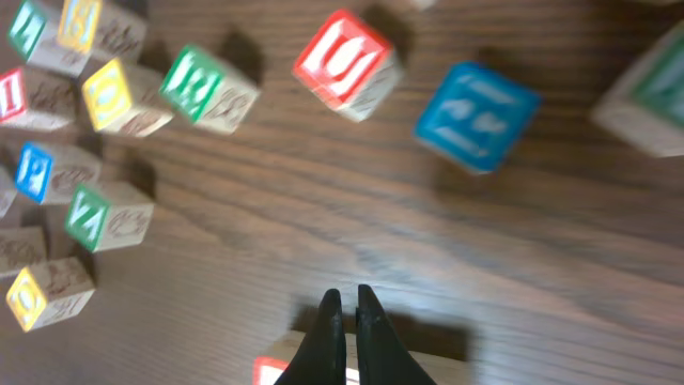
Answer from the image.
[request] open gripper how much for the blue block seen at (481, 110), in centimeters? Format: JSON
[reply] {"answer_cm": 3.2}
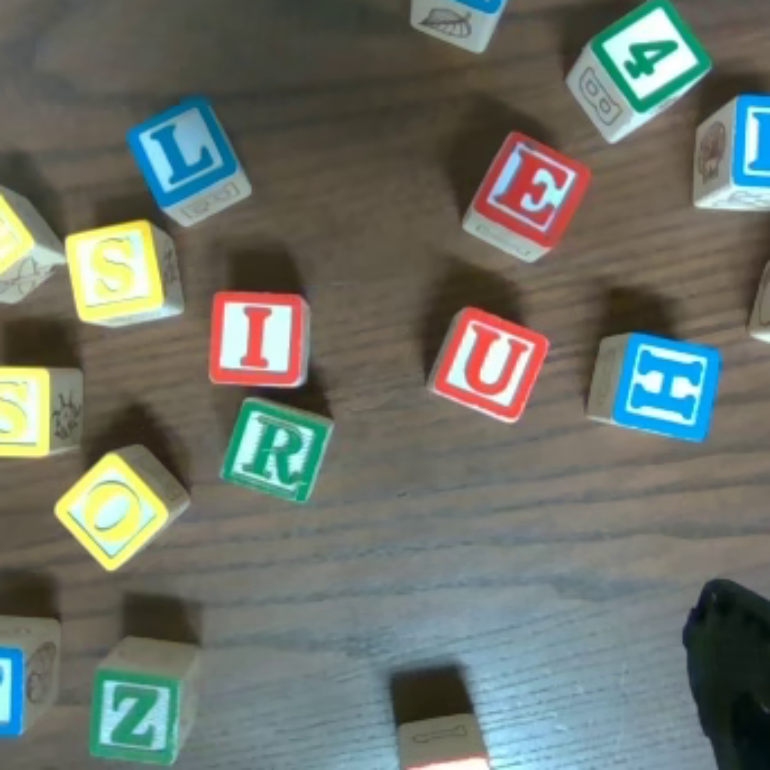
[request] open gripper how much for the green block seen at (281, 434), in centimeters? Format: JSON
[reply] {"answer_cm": 3.0}
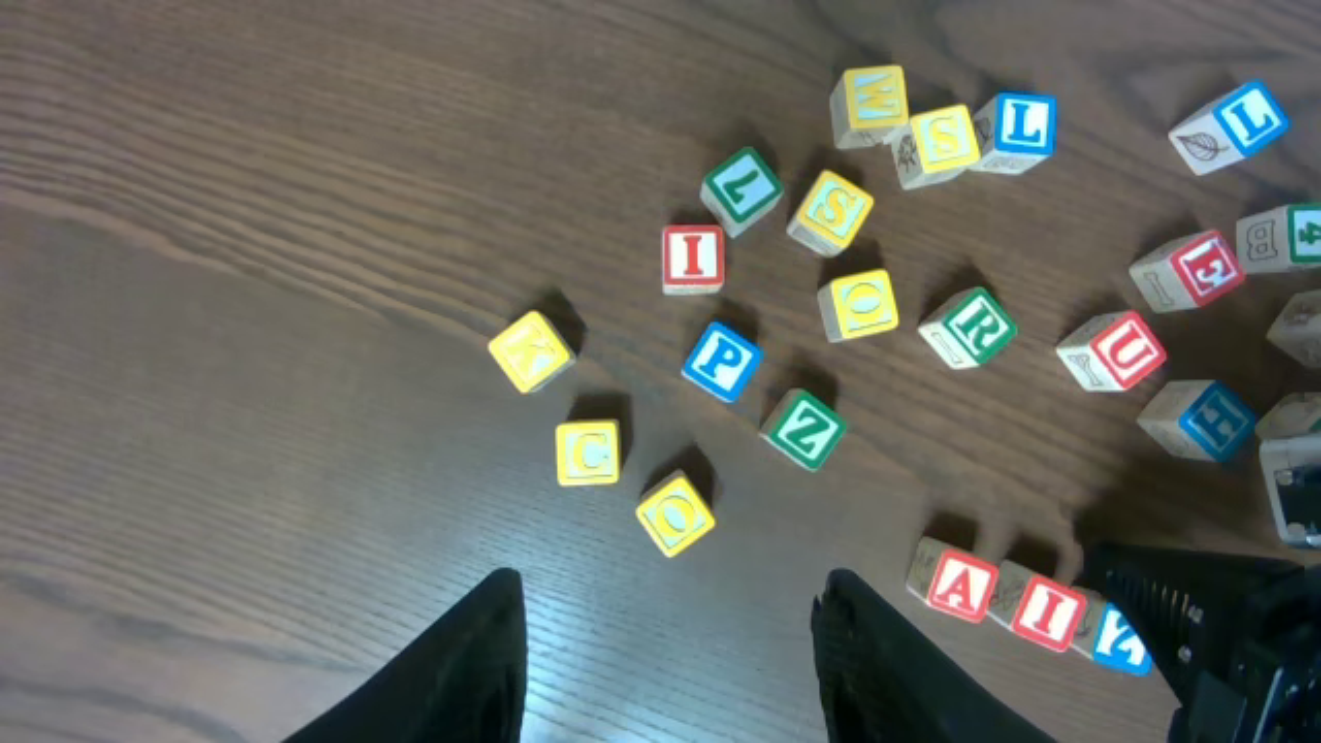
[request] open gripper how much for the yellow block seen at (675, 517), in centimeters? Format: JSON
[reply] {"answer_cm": 3.0}
